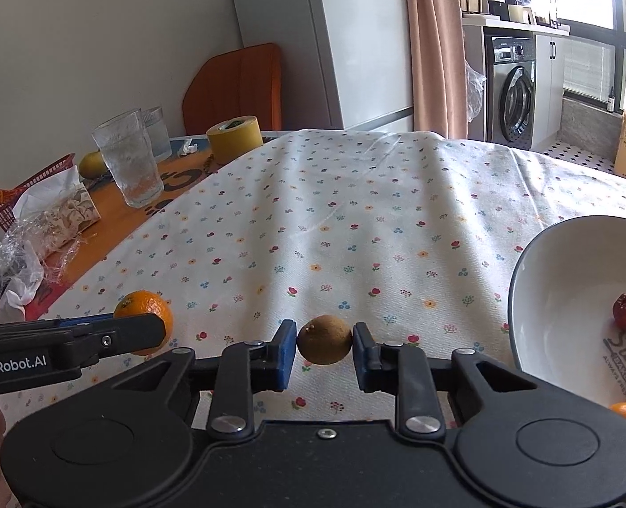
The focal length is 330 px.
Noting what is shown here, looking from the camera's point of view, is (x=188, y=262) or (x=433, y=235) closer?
(x=433, y=235)

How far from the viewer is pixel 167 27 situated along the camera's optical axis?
931 millimetres

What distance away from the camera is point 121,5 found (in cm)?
78.4

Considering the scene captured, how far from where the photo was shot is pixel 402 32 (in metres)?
0.883

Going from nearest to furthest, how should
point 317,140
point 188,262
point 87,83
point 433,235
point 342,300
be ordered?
point 342,300 → point 433,235 → point 188,262 → point 317,140 → point 87,83

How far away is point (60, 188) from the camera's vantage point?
1.283 ft

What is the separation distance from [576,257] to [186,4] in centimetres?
137.3

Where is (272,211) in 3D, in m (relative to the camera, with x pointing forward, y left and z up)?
(0.308, 0.038, 0.040)

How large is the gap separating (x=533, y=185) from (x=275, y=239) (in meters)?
0.264

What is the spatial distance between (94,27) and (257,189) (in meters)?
1.093

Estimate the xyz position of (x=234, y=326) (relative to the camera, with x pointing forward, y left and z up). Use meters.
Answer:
(0.215, 0.053, -0.048)

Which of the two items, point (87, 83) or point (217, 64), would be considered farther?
point (217, 64)

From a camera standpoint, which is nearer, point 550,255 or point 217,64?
point 550,255

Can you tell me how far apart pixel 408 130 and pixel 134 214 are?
38.45 inches

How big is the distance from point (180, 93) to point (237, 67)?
0.847ft

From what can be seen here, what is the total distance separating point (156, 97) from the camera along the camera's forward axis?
41.17 inches

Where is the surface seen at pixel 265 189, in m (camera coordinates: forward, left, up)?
(0.358, 0.053, 0.071)

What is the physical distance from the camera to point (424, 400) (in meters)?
0.064

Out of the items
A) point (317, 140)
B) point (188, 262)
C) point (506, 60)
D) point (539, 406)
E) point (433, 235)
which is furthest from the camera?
point (506, 60)

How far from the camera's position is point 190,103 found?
3.612ft

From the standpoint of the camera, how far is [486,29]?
106.8 centimetres

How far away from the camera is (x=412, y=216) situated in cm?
27.9

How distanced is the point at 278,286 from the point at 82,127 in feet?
3.813
